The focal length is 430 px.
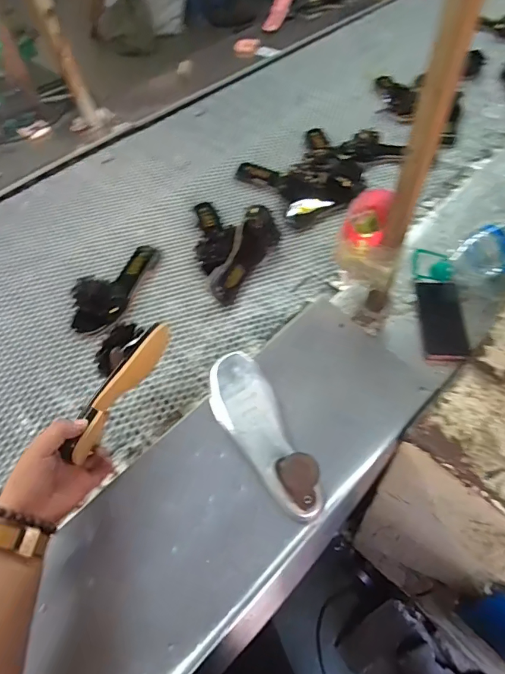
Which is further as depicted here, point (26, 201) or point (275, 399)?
point (26, 201)

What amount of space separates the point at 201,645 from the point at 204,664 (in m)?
0.019

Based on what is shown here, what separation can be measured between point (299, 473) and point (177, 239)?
628 mm

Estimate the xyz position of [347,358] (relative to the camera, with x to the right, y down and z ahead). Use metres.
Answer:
(0.152, 0.035, 0.693)

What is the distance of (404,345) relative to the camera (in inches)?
28.47

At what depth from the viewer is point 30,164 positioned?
1178mm

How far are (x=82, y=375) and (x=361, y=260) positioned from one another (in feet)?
1.711

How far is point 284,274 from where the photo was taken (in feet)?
2.876

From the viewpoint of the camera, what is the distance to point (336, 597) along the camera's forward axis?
1.116 meters

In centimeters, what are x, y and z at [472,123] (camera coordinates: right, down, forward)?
(58.2, -56.7, 114.4)

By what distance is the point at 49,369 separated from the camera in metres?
0.791

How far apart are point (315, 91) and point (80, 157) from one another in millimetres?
742

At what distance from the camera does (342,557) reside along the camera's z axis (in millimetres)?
1150

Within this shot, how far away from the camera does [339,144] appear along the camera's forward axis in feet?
3.551

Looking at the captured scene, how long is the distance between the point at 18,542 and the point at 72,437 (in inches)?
4.59

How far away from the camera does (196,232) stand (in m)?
0.968

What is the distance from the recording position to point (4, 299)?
0.895 m

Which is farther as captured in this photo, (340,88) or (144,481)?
(340,88)

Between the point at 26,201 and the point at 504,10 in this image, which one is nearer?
the point at 26,201

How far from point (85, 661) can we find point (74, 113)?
4.081 feet

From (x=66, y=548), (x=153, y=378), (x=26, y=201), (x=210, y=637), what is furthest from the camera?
(x=26, y=201)

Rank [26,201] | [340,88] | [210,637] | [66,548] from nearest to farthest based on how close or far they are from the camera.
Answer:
[210,637], [66,548], [26,201], [340,88]

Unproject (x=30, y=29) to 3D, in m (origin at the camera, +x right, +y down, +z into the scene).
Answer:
(-0.608, -0.840, 1.178)
